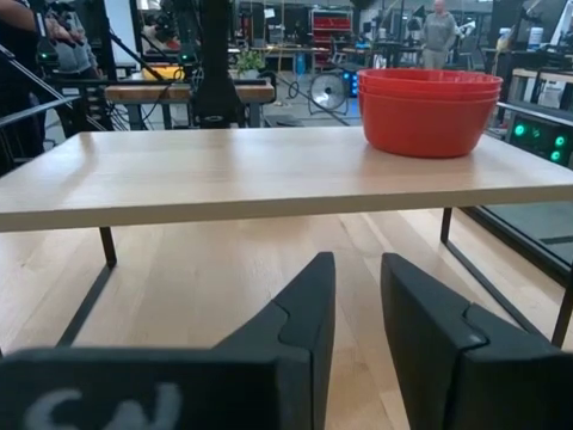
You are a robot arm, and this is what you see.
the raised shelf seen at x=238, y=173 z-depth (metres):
0.278
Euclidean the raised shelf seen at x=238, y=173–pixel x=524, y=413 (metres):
0.251
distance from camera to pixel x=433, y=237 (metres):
0.489
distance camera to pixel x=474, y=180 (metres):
0.266
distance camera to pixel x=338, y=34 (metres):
2.585
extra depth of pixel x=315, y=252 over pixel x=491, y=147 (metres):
0.113
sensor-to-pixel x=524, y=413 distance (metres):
0.039
